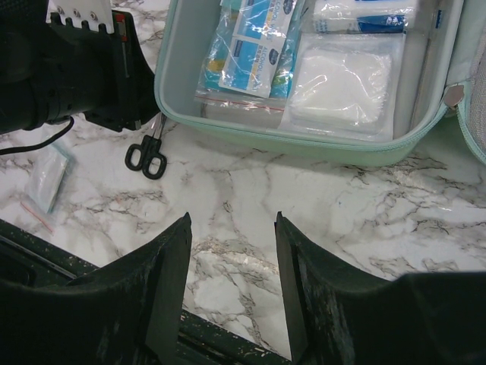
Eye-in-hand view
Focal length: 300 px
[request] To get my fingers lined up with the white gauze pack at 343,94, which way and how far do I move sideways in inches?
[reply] 3.6 to the right
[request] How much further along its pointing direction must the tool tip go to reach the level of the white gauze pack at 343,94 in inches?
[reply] 5.6
